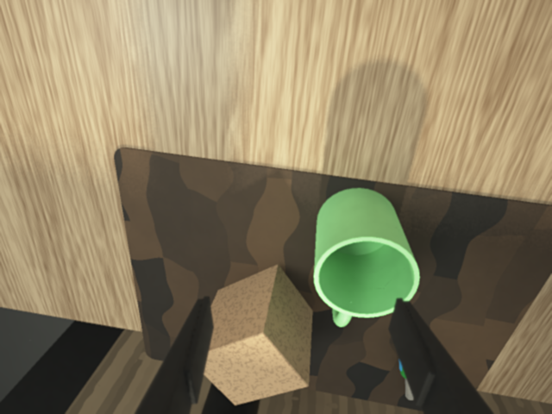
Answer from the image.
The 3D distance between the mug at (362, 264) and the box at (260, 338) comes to 10.8 centimeters.
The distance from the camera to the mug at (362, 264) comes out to 27.6 centimeters.
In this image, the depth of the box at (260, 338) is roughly 24.0 centimeters.
